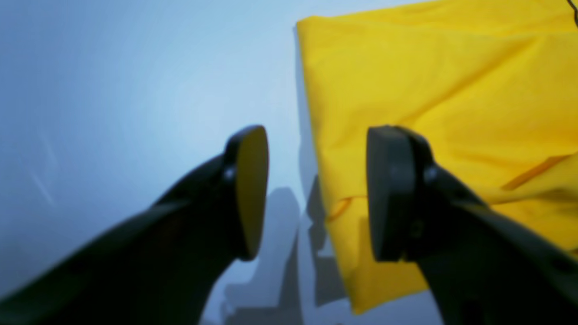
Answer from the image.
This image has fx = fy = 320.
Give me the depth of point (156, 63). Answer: 21.0 centimetres.
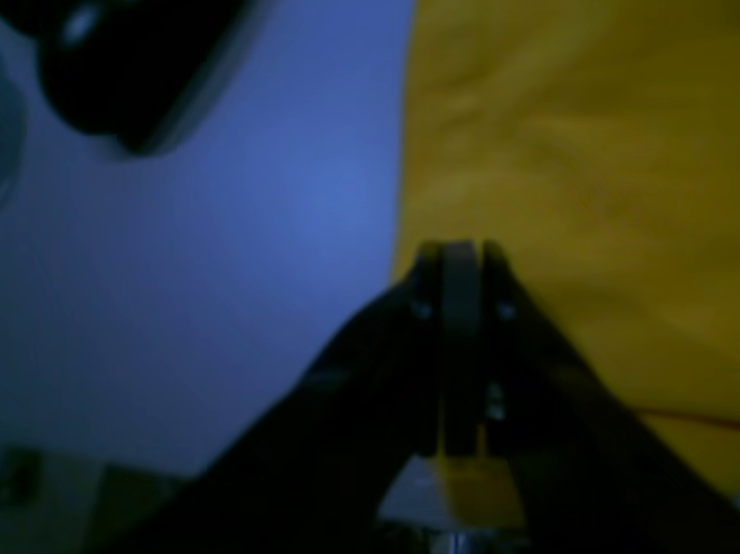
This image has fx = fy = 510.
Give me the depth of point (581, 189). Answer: 11.9 centimetres.
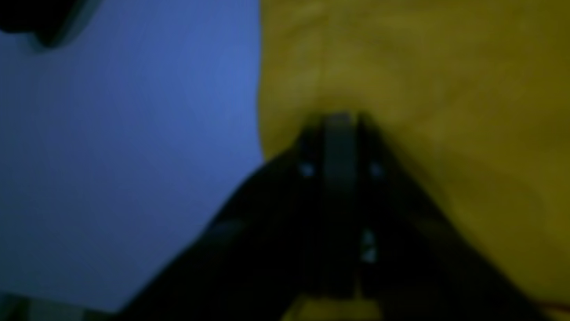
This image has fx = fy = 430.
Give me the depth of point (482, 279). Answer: 6.3 centimetres.
